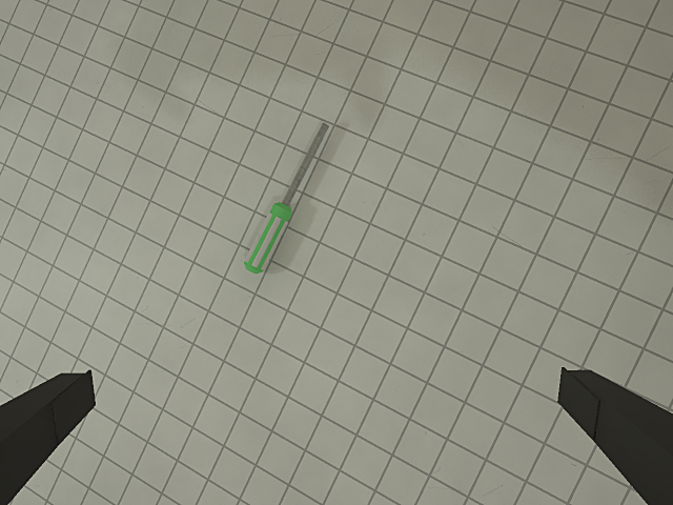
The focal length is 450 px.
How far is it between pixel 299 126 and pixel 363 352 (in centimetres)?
16.9

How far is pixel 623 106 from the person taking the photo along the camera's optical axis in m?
0.294

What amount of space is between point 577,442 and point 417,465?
10.2 cm

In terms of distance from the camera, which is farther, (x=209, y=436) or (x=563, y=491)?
(x=209, y=436)

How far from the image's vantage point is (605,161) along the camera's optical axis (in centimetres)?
29.4

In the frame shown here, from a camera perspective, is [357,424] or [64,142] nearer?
[357,424]

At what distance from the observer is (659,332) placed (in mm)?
283

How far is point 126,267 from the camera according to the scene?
351 mm

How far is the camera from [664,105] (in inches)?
11.42

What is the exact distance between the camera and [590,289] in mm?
291

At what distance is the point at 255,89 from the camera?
341 mm

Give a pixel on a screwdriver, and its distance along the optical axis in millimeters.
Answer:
(280, 215), 316 millimeters

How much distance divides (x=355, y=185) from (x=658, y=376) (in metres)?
0.227

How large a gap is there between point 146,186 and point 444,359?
0.256 m

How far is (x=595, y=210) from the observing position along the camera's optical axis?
0.293 metres

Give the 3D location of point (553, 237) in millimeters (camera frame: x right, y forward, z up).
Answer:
(142, 297, 10)

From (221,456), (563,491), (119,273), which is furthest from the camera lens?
(119,273)

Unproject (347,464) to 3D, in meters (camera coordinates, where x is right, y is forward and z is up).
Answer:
(0.008, 0.312, -0.146)
